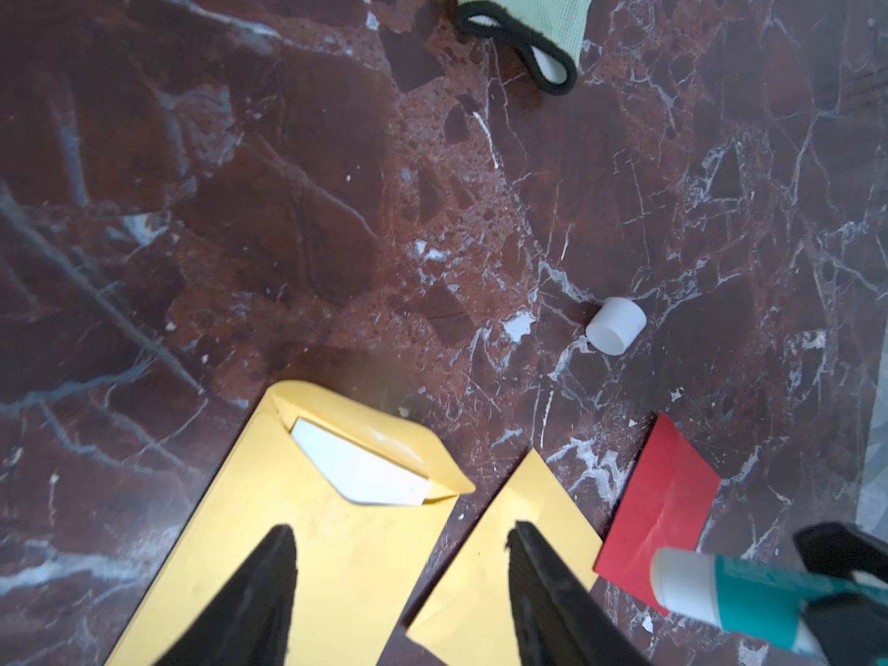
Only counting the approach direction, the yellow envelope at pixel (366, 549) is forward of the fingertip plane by 4.9 cm.
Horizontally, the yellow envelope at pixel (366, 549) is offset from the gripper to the left.
